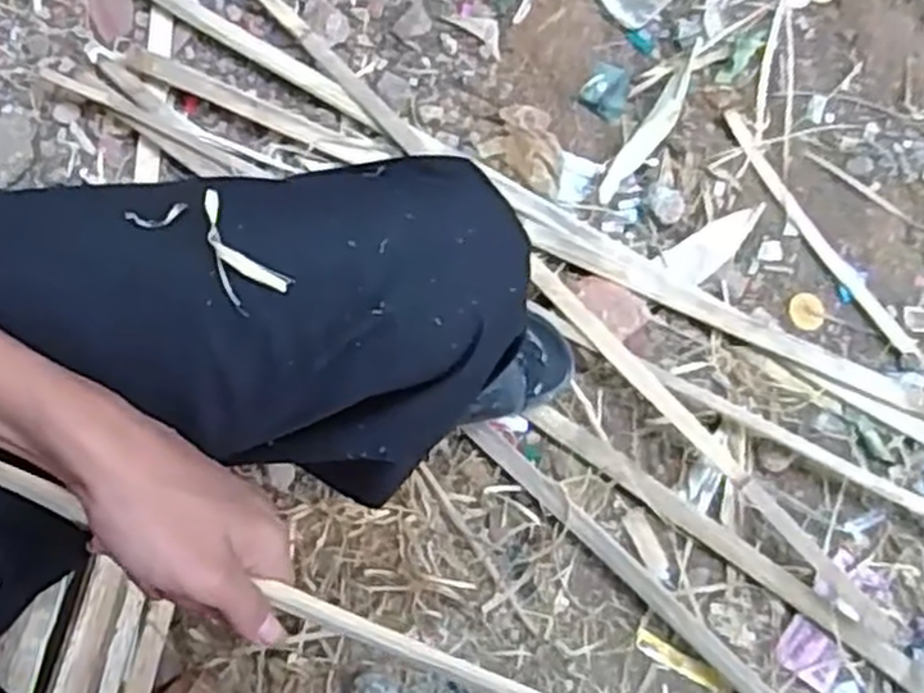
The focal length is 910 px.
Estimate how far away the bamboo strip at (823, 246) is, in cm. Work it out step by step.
Endpoints: (722, 113), (912, 360)
True size ~ 32.1 cm
Size in pixels = sqrt((912 - 722)**2 + (360 - 113)**2) = 312 px
Distance = focal length * true size / size in pixels = 910 * 32.1 / 312 = 93.6 cm
